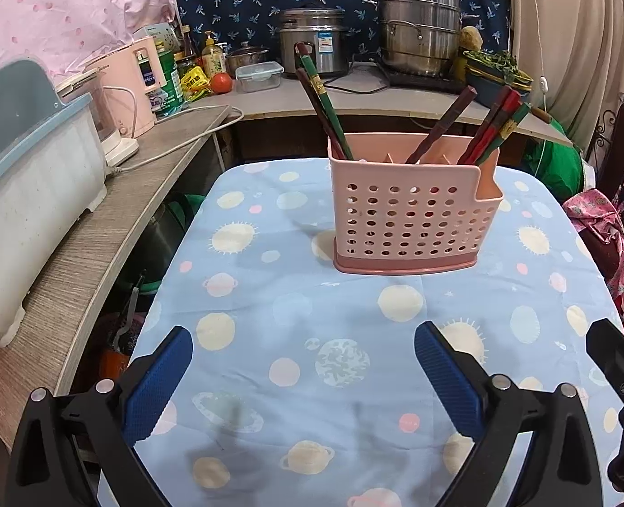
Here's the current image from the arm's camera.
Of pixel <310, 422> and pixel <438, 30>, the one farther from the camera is pixel <438, 30>.
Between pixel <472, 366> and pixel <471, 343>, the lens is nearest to pixel <472, 366>.
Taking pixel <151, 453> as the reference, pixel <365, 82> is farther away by 58.2 centimetres.
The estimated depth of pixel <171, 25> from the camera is 79.5 centimetres.
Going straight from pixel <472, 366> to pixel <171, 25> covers 143.4 centimetres.
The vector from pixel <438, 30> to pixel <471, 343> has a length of 84.2 centimetres.
